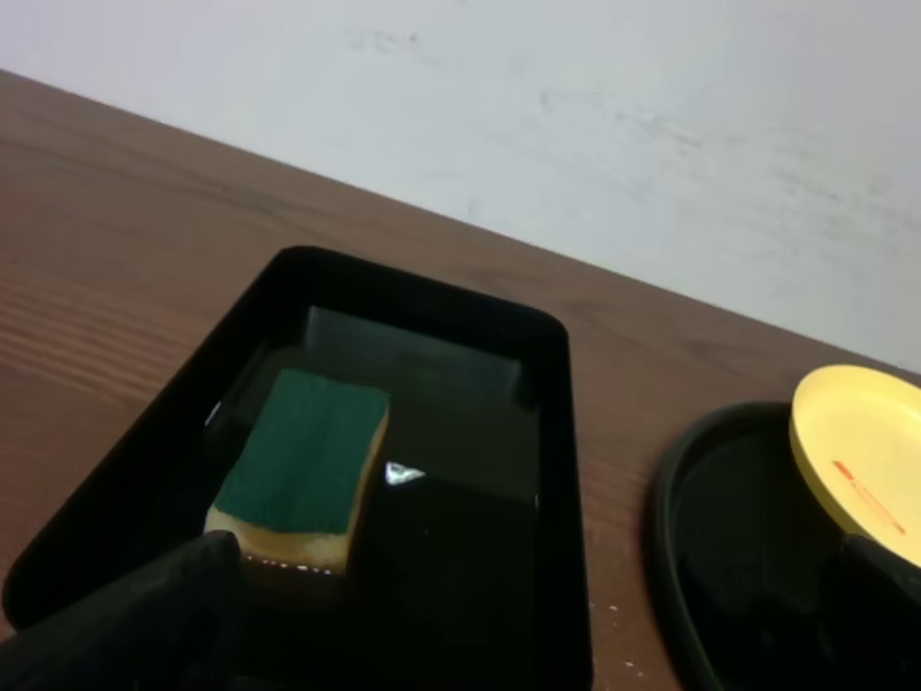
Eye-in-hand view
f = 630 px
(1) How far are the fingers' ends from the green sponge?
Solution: 189mm
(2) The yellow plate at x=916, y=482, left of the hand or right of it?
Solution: right
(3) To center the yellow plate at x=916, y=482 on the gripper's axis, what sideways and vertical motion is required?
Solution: right: 270mm, down: 207mm
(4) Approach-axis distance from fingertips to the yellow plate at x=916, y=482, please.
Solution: 280mm
